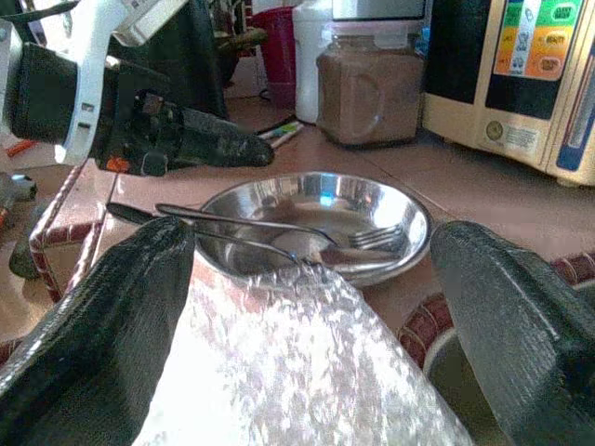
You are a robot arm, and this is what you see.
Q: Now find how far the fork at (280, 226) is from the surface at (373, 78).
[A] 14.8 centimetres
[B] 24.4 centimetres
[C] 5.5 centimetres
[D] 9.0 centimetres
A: B
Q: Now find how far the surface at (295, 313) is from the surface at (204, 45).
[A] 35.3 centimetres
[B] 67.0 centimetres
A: A
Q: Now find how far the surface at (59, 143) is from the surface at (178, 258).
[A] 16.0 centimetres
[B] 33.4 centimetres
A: A
